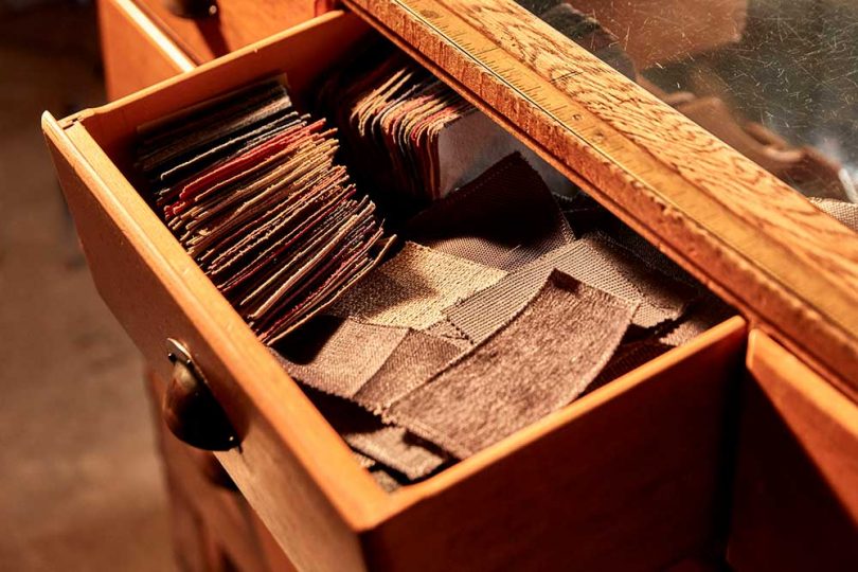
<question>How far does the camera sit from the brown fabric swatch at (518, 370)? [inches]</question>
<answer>43.8 in</answer>
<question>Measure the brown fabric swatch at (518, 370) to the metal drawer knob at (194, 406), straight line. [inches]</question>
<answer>8.5 in</answer>
